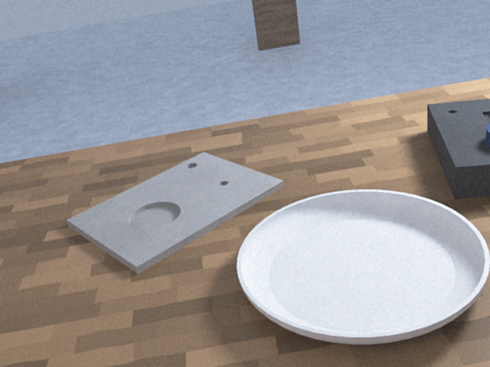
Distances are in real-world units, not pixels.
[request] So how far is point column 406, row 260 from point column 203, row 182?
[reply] 24.9 centimetres
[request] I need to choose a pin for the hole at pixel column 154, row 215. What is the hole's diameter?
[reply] 5.4 centimetres
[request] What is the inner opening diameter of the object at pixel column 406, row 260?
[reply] 18.8 centimetres
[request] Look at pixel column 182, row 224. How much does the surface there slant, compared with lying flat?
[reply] 0°
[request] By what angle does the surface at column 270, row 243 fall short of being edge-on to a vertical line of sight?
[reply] 64°
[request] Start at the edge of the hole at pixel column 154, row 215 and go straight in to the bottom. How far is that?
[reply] 0.6 centimetres
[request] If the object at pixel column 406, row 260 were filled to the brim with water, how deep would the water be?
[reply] 1.8 centimetres
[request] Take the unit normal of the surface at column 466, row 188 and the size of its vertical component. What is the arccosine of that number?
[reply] 90°
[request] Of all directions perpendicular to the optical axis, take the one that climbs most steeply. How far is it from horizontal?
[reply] 62°
